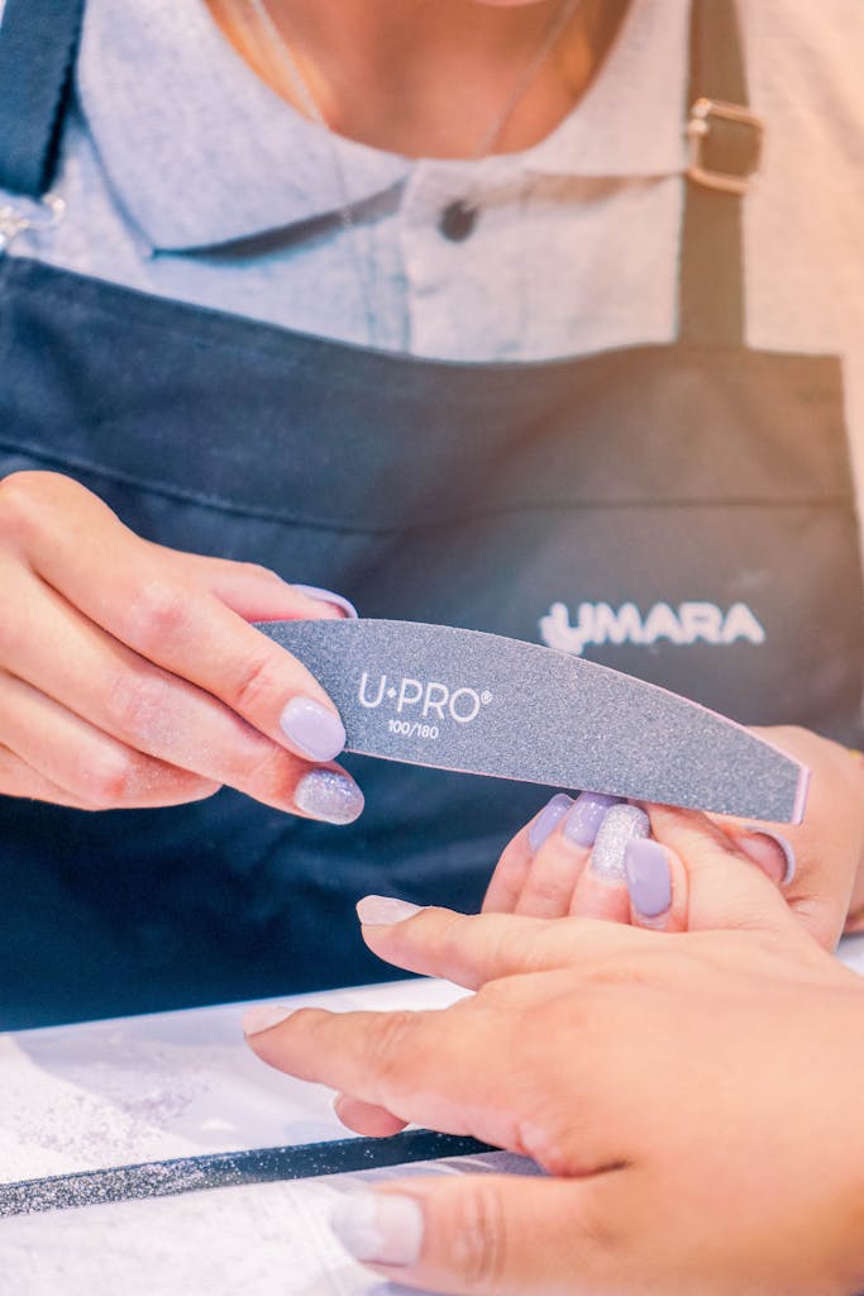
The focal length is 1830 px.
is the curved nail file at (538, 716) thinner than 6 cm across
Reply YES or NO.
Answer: YES
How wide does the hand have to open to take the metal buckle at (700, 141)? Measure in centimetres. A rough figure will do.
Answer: 3
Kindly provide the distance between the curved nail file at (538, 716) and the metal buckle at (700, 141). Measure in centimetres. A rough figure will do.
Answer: 30
